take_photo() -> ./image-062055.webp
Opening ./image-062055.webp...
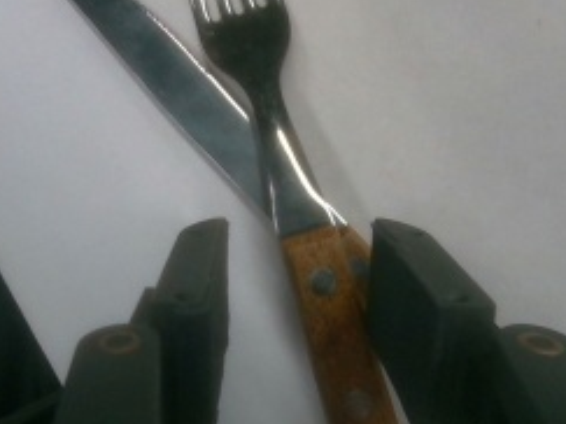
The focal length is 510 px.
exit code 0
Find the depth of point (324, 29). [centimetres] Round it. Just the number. 14
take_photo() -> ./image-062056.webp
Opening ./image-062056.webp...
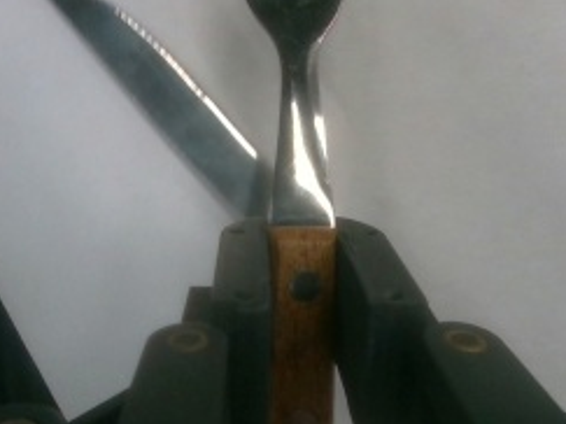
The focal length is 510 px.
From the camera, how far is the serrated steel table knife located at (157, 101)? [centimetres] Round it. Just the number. 13
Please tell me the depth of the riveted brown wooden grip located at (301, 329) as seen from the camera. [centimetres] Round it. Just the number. 9
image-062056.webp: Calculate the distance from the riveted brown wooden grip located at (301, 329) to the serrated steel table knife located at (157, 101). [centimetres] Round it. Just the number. 8
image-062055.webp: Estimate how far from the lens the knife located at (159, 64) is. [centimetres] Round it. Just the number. 13
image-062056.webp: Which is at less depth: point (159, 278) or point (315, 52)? point (315, 52)
